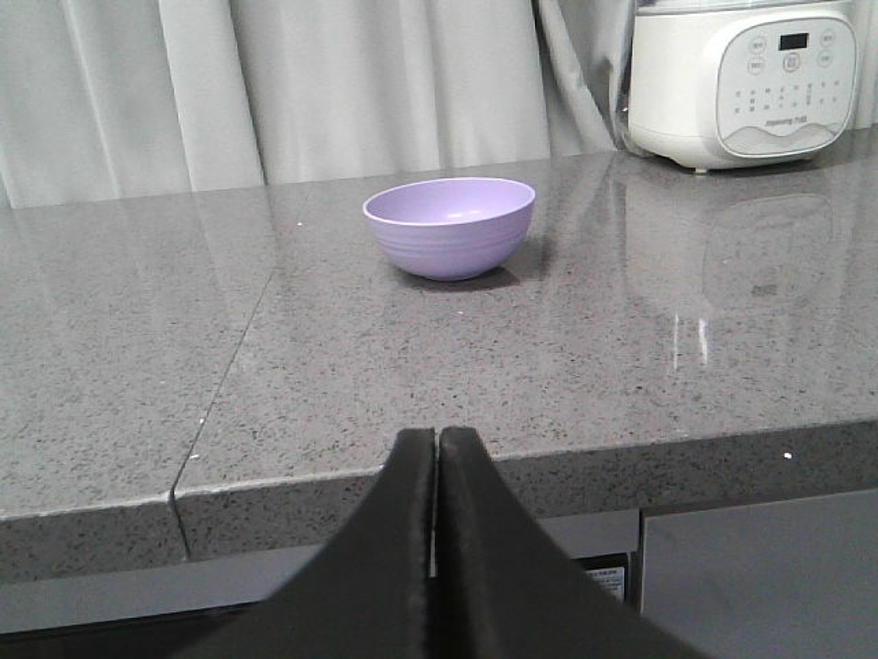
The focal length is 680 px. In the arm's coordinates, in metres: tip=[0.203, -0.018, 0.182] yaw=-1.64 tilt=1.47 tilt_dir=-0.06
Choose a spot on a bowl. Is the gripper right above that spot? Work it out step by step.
Bowl: pixel (446, 229)
Where the gripper would land: below the picture
Gap right in the picture ≈ 0.006 m
Gap up in the picture ≈ 0.348 m
Picture right, in the arm's axes = (cos(yaw), sin(yaw)) = (cos(-1.64), sin(-1.64)) = (-0.069, -0.998)
Picture up, in the arm's axes = (-sin(yaw), cos(yaw)) = (0.998, -0.069)
Move = gap right · picture right + gap up · picture up = 0.006 · (-0.069, -0.998) + 0.348 · (0.998, -0.069) = (0.347, -0.030) m
Goal = tip + move = (0.203, -0.018) + (0.347, -0.030) = (0.550, -0.048) m
Distance to move = √(0.347² + (-0.030)²) = 0.348 m
Lined up (within 0.02 m)? 0.348 ≥ 0.02, so no
